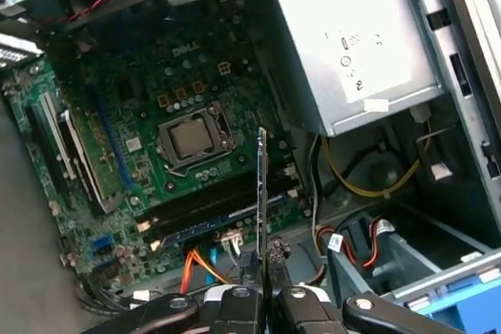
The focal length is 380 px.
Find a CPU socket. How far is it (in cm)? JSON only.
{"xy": [196, 137], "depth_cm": 36.9}
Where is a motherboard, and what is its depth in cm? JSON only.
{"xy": [140, 131], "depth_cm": 37.3}
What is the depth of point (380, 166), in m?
0.390
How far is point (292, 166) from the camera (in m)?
0.362
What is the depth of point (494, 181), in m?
0.229
